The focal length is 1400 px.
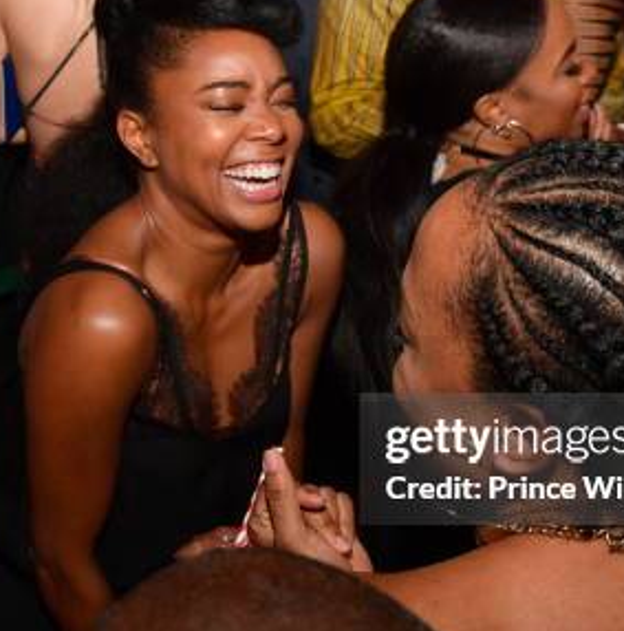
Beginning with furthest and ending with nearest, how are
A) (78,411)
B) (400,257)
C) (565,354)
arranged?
(400,257)
(78,411)
(565,354)

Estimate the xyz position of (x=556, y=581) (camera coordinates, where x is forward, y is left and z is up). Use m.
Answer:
(1.05, -0.18, -0.19)

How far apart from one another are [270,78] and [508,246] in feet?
2.34

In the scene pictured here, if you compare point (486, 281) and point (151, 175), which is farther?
point (151, 175)

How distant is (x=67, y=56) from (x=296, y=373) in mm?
1062

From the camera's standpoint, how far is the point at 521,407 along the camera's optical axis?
1160mm

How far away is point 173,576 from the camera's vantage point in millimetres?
709

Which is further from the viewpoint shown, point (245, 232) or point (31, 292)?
point (31, 292)

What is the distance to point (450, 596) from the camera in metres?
1.04

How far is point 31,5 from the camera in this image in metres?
2.73

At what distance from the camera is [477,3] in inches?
83.7

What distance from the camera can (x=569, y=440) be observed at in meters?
1.14

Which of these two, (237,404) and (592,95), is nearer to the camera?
(237,404)

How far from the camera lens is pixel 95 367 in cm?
165

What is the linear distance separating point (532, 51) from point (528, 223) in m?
1.01

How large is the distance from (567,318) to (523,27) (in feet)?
3.55

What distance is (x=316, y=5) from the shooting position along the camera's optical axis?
3.15 metres

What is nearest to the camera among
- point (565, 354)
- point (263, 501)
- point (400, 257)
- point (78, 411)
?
point (565, 354)

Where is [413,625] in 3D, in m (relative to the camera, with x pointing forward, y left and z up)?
(0.72, -0.05, -0.15)

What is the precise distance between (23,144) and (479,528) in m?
1.94

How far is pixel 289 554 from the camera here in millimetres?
735

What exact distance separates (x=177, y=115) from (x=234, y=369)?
1.13ft

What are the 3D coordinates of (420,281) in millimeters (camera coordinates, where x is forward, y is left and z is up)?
(1237, -95, 30)
